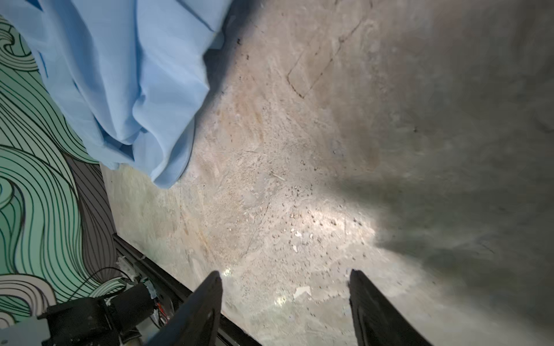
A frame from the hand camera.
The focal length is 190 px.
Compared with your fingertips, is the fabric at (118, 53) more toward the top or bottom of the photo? top
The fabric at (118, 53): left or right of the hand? left
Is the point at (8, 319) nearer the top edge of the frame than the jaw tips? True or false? false
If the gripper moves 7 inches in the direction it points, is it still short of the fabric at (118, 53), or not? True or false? false
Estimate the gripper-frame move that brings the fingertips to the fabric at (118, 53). 4.4 inches to the left, 3.7 inches up, 3.7 inches forward
